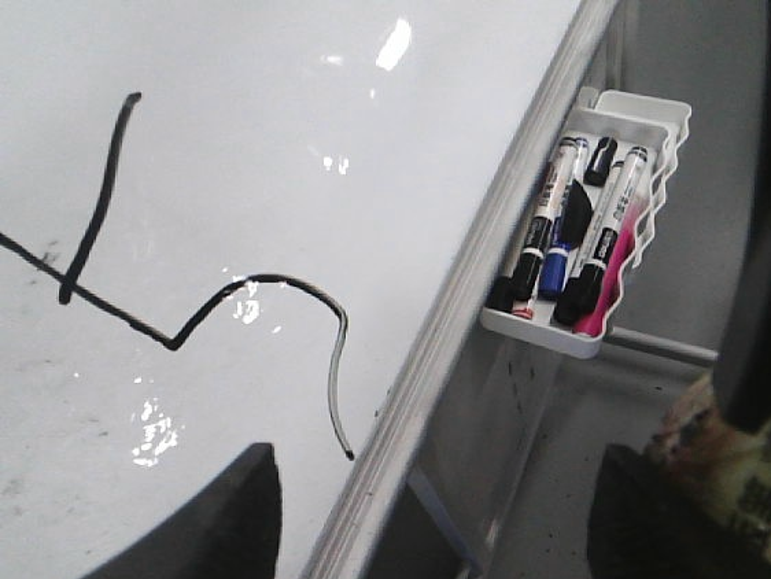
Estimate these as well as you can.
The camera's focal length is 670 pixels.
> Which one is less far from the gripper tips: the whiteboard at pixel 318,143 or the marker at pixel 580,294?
The whiteboard.
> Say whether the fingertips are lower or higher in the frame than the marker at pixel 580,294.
Lower.
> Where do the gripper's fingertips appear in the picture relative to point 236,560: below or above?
Above.
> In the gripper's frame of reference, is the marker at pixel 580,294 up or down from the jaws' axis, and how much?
Down: 82 mm.
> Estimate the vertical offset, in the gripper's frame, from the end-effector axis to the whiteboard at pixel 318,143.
Up: 38 mm.
